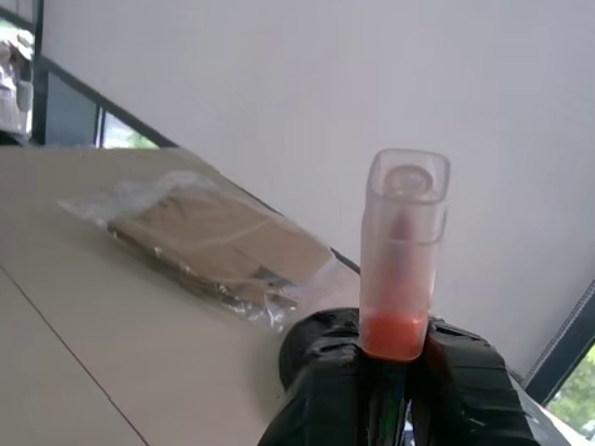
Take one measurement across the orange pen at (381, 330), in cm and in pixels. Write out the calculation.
Physical size ≈ 1.1 cm
Edges: (359, 328), (423, 336)
Size in pixels = √((423 - 359)² + (336 - 328)²) = 64 px
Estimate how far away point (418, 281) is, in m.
0.077
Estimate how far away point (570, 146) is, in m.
0.603
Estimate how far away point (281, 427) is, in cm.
6.6
